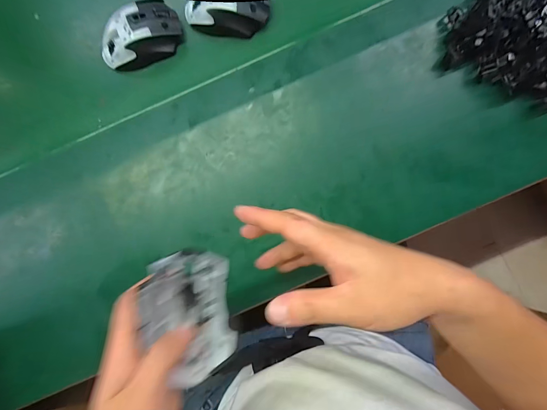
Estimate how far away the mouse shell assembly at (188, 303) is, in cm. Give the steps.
Endpoints: (188, 249), (188, 389)
Real size ≈ 11.8 cm
Size in the image = 389 - 249 = 140 px
Focal length ≈ 280 px
Distance from the camera = focal length · real size / size in the image = 280 · 11.8 / 140 = 23.6 cm
